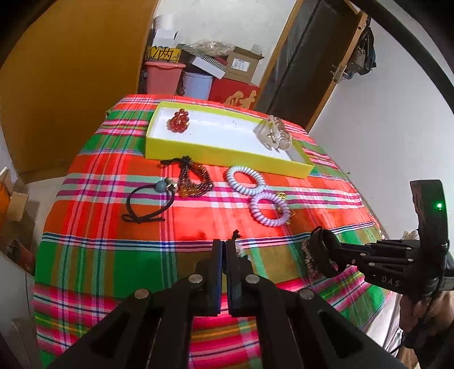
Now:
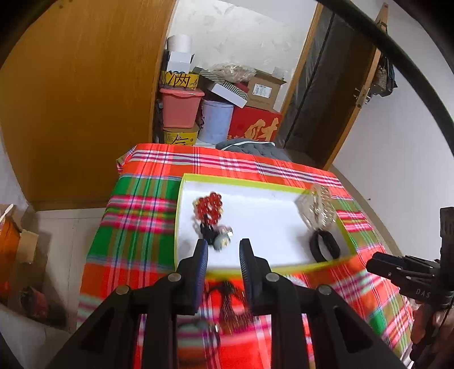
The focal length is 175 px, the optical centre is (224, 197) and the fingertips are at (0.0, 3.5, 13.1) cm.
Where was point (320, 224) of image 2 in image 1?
[277, 144]
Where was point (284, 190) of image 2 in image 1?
[243, 118]
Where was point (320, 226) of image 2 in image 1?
[277, 146]
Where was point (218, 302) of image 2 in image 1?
[178, 172]
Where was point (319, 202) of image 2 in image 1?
[275, 130]
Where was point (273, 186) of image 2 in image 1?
[233, 114]
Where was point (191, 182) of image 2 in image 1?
[167, 108]
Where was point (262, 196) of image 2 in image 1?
[225, 123]
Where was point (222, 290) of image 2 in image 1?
[181, 161]
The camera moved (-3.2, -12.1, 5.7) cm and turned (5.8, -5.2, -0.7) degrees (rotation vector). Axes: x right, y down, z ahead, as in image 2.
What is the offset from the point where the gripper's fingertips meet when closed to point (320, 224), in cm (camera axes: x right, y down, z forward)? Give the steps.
Match in image 1: (277, 144)
Lens distortion: too large to triangulate
Estimated depth ≈ 26.5 cm
Right of the camera ≈ 16.5 cm
Down from the camera ≈ 4.7 cm
From the fingertips = (right, down, depth) - fingertips = (16.5, 4.7, 26.5) - (0.0, 3.5, 13.1) = (16.5, 1.2, 13.4) cm
If I closed now, would that point be between the fingertips? no
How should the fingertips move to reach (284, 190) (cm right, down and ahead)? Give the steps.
Match in image 1: (243, 118)
Lens distortion: too large to triangulate
Estimated depth ≈ 30.5 cm
Right of the camera ≈ 10.8 cm
Down from the camera ≈ -1.3 cm
From the fingertips = (right, down, depth) - fingertips = (10.8, -1.3, 30.5) - (0.0, 3.5, 13.1) = (10.8, -4.8, 17.4) cm
If I closed now, would that point be between the fingertips? no
